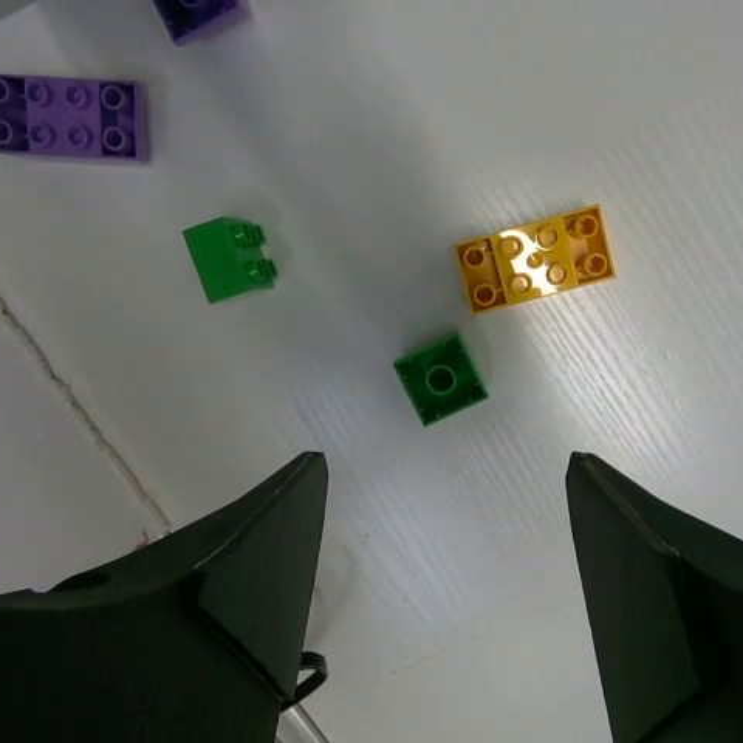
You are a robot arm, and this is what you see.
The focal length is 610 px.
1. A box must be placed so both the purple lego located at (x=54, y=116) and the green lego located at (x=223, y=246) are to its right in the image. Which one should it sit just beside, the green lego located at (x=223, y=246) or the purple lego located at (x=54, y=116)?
The purple lego
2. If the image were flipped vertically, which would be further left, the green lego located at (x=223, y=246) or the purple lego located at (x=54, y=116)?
The purple lego
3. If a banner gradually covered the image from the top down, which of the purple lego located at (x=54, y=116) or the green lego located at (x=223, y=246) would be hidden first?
The purple lego
